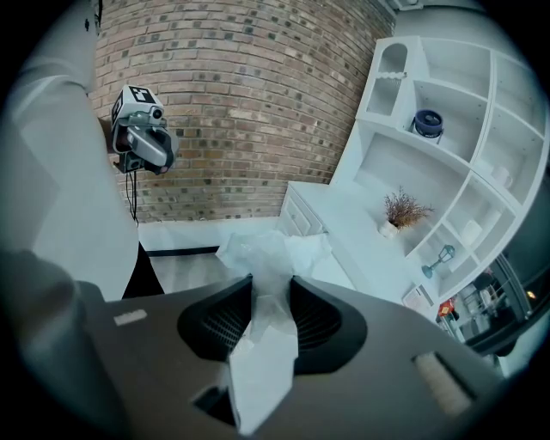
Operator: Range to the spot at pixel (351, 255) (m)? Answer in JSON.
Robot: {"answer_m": 0.430}
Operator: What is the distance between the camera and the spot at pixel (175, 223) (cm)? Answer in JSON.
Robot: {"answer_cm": 85.2}
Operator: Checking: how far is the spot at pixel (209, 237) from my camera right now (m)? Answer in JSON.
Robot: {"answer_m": 1.037}
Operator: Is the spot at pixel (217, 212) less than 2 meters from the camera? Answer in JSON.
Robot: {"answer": true}
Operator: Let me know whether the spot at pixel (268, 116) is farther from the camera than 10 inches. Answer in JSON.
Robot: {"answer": true}
